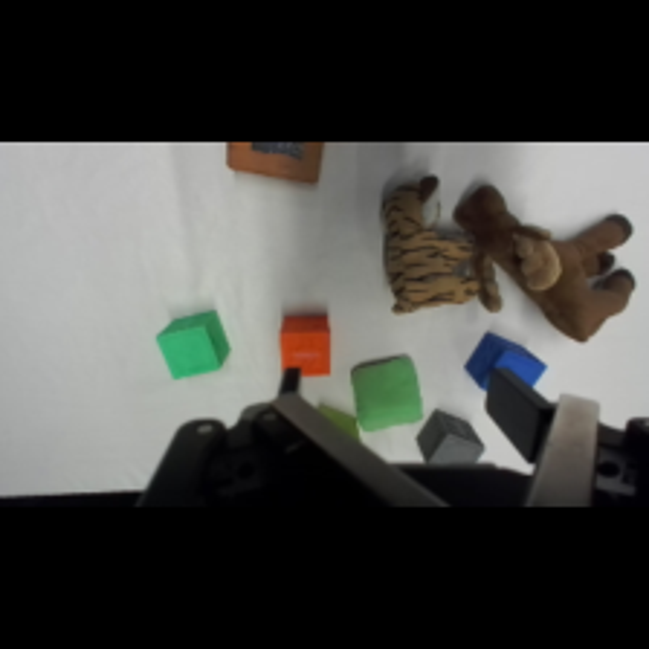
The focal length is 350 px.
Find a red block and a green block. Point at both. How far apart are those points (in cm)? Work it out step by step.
Red block: at (305, 340), depth ≈ 37.8 cm
Green block: at (192, 346), depth ≈ 38.4 cm
Difference across the image ≈ 12.4 cm
Depth difference = 38.4 - 37.8 = 0.6 cm
Distance = sqrt(difference across the image^2 + depth difference^2) = sqrt(12.4^2 + 0.6^2) = 12.4 cm
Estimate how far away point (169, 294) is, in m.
0.415
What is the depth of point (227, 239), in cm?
39.4
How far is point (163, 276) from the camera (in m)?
0.408
